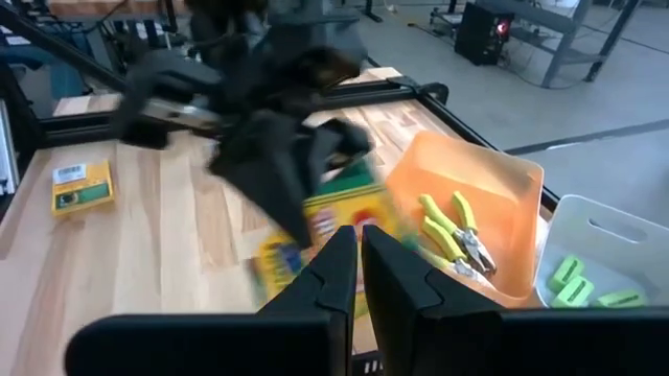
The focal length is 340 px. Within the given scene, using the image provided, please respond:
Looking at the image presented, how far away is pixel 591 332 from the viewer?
35mm

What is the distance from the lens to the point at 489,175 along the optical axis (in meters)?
0.521

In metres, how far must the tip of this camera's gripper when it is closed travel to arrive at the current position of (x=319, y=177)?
0.082

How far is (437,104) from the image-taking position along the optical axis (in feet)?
2.395

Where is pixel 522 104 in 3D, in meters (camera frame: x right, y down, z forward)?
(1.518, -0.641, 2.710)

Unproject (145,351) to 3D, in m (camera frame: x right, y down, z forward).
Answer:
(-0.019, 0.017, 0.034)

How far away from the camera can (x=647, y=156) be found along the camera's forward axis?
2243 millimetres

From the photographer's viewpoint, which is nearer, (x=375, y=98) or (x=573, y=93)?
(x=375, y=98)

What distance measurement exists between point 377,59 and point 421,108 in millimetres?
2761

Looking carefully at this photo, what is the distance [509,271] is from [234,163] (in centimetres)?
36.4

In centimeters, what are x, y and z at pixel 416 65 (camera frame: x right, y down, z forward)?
(79.8, -113.3, 321.9)

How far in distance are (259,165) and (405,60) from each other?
3452mm

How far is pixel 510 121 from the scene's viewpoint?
2488mm

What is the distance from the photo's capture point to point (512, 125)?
2.449 m

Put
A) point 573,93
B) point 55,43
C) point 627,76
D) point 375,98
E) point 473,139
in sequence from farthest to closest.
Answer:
point 627,76 → point 573,93 → point 375,98 → point 473,139 → point 55,43

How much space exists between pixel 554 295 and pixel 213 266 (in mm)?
397

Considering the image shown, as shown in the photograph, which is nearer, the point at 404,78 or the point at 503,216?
the point at 503,216

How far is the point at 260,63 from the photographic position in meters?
0.188

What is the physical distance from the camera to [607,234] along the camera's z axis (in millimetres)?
407

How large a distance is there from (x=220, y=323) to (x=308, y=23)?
0.610ft

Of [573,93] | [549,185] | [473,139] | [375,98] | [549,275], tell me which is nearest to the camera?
[549,275]

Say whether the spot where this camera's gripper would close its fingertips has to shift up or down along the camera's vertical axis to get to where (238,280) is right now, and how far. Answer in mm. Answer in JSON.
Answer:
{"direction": "down", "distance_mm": 90}

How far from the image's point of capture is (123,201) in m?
0.473

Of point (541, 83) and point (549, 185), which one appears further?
point (541, 83)

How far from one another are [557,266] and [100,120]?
0.744 m

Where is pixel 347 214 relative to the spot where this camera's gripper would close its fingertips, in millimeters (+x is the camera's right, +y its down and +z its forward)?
(-2, -3, 72)

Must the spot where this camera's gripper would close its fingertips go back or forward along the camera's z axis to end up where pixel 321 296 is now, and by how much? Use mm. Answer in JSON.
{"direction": "back", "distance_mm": 46}
